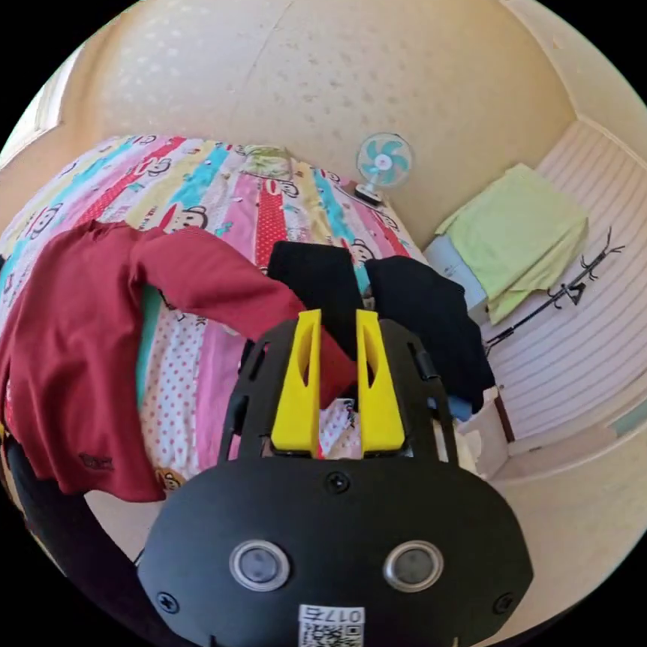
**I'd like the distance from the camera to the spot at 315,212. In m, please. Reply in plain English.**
Depth: 1.02 m.

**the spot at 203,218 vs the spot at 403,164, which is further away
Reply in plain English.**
The spot at 403,164, it's more distant.

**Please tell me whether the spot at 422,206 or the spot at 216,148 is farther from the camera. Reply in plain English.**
I think the spot at 422,206.

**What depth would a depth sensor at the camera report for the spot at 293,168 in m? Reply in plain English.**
I'd say 1.27 m.

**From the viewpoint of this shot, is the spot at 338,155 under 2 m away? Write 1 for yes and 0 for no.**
1

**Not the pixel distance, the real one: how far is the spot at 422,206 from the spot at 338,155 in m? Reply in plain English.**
Somewhere around 0.97 m.

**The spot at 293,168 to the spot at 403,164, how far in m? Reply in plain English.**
Around 0.81 m.

